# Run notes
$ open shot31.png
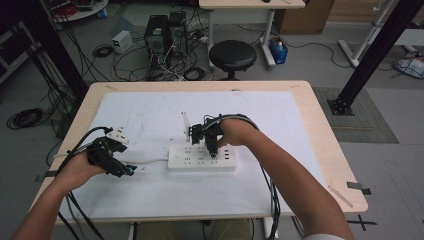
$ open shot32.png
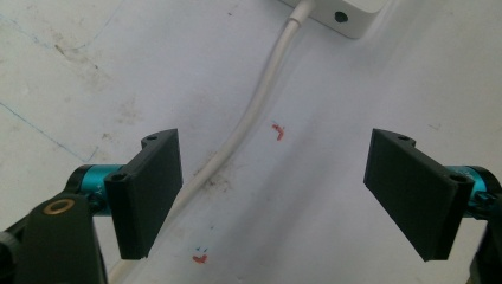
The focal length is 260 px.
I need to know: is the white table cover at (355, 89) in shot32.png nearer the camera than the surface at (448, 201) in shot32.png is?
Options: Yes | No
No
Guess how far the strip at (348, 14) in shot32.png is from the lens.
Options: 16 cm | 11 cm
16 cm
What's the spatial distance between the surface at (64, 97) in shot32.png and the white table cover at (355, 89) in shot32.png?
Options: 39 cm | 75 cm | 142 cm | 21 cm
21 cm
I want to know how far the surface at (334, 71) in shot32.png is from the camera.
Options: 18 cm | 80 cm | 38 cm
18 cm
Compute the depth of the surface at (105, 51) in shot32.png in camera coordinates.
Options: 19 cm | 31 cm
19 cm
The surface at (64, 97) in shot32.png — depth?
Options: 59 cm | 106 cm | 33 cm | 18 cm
18 cm
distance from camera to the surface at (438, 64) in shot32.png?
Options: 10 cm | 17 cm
17 cm
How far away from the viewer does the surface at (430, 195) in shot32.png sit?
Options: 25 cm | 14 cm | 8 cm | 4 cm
8 cm
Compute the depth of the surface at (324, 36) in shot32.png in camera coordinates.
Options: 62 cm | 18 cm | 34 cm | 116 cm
18 cm
